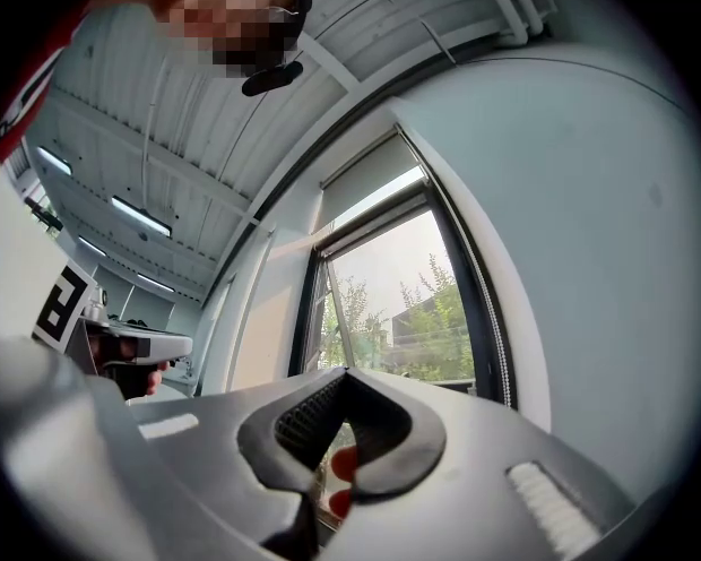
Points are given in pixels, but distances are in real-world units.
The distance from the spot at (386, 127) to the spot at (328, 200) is 65 cm.
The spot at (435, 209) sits 56 cm from the camera.
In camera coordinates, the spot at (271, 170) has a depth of 149 cm.
